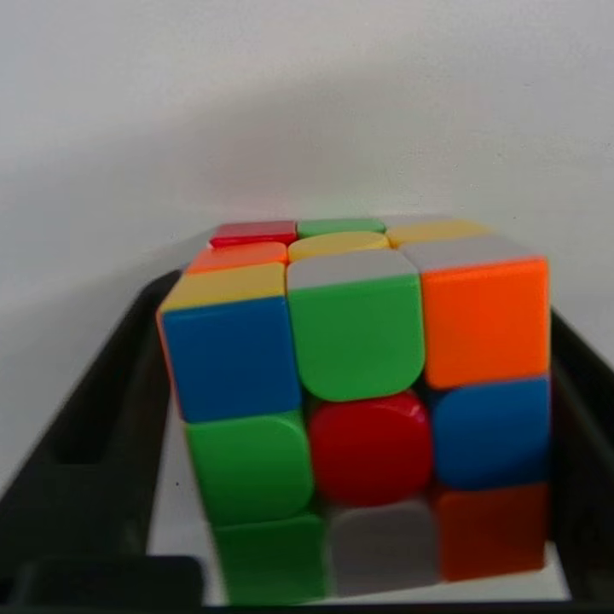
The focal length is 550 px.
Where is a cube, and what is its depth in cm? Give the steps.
Location: (483, 274)
Edges: (424, 316), (548, 299)
Apparent size = sqrt((548 - 424)^2 + (316 - 299)^2) = 125 px
Physical size ≈ 1.7 cm
Distance from the camera = focal length * physical size / apparent size = 550 * 1.7 / 125 = 7.5 cm
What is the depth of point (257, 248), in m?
0.11
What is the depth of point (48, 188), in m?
0.13
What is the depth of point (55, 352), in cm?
14.1
